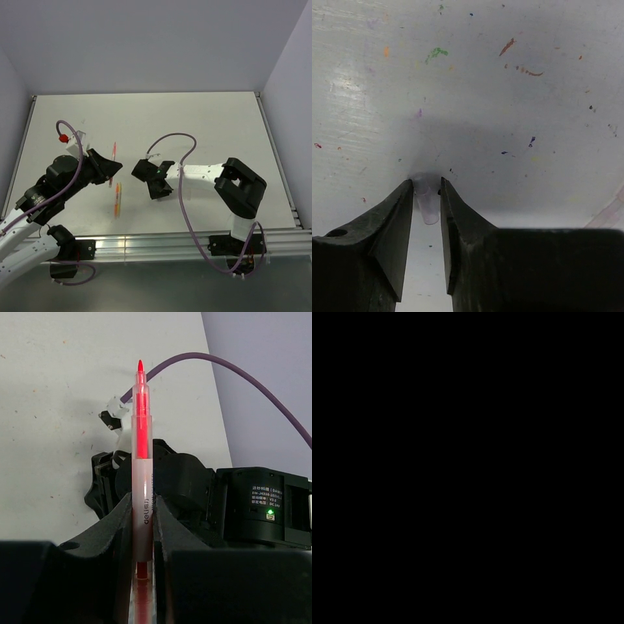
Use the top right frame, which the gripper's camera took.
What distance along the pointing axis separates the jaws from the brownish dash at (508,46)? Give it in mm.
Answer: 30 mm
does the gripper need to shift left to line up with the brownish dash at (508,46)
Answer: no
